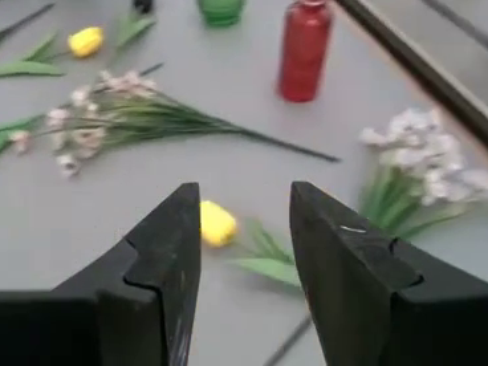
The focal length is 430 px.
For the arm to point straight at the broad leaf located at (280,271), its up/down shift in the gripper's own frame is 194 millimeters down.
The broad leaf located at (280,271) lies to the gripper's right.
Along the gripper's pointing direction, the broad leaf located at (280,271) lies ahead of the fingertips by 213 millimeters.
